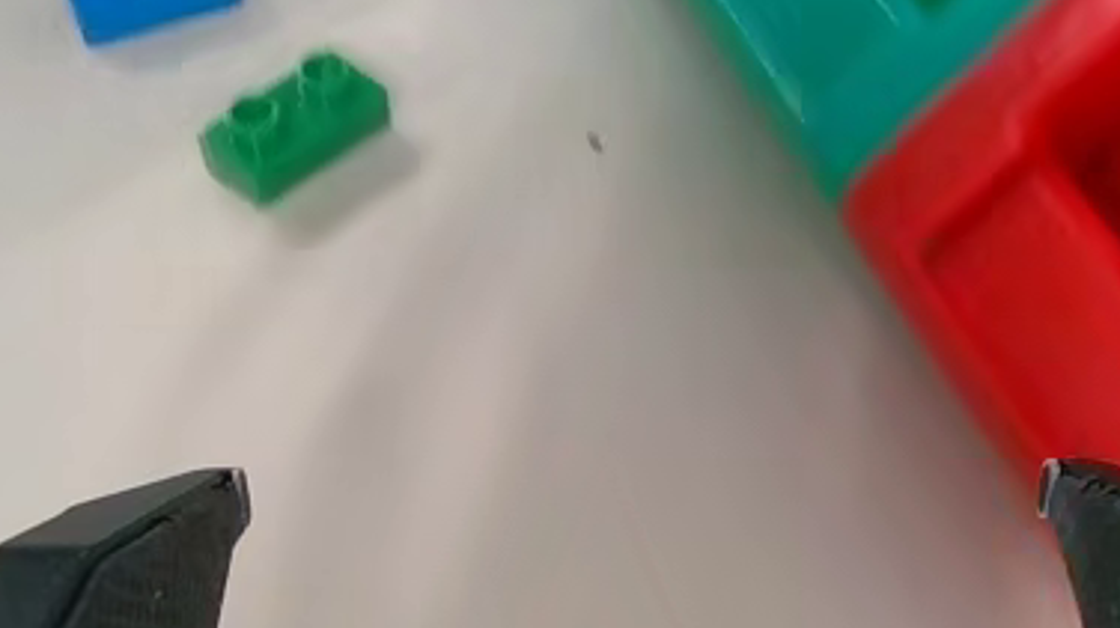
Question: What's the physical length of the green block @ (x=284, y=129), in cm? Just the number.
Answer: 3

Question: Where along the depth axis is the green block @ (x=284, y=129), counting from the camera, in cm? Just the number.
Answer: 21

